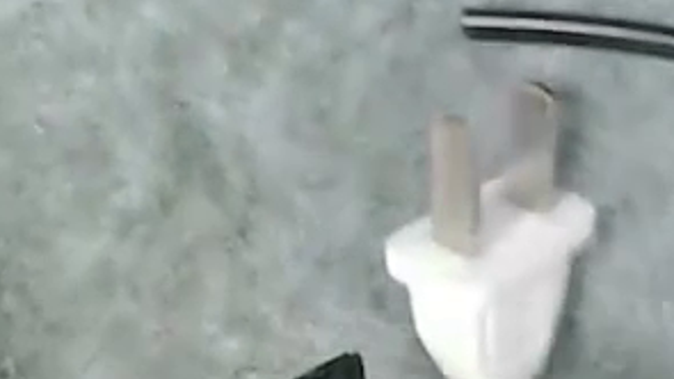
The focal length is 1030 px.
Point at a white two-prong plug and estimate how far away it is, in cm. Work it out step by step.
Position in the image: (490, 284)
Opposite edges: (385, 254), (563, 304)
Span in pixels = sqrt((563 - 385)^2 + (304 - 254)^2) = 185 px
Actual span ≈ 2.4 cm
Distance = focal length * actual span / span in pixels = 1030 * 2.4 / 185 = 13.4 cm
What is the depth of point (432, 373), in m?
0.143
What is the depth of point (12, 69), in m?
0.125
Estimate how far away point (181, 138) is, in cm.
12.8
